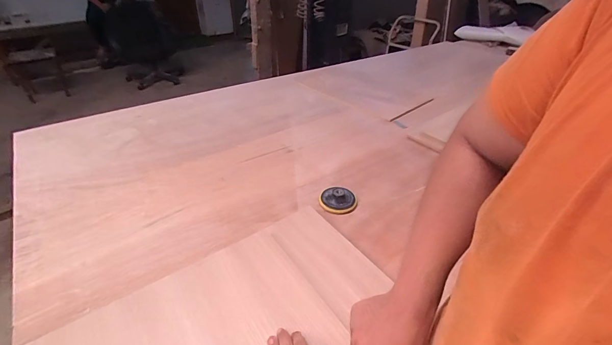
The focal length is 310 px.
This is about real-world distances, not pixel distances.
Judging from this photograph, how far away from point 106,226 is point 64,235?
0.092 m

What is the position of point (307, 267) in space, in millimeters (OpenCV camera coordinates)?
(3, 187, 613)

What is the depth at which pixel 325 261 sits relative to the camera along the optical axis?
2.081 feet

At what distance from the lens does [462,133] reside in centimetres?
39.3

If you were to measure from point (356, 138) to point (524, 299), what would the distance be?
0.905 meters

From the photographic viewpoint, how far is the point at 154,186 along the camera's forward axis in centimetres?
85.6

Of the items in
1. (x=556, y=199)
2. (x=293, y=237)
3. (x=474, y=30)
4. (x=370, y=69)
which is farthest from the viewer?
(x=474, y=30)

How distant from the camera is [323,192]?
821 mm

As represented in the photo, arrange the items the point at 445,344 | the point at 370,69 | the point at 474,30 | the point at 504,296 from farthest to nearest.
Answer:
the point at 474,30, the point at 370,69, the point at 445,344, the point at 504,296

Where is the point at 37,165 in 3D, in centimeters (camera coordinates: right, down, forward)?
(-78.8, -2.2, 91.6)

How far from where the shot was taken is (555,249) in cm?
18.3

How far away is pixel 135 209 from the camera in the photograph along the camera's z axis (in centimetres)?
78.3

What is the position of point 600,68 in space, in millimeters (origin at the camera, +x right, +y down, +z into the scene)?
(184, -65, 195)

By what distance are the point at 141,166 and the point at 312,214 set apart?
0.549 meters

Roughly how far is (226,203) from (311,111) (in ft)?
2.000

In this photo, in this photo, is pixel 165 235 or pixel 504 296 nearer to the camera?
pixel 504 296

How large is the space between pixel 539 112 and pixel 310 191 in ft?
2.030

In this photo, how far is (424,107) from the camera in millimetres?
1293

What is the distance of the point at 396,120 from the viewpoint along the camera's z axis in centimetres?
117.9

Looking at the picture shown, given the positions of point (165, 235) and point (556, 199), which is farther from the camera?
point (165, 235)

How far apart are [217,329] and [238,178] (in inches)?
18.18

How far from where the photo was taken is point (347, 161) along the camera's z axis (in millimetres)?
964
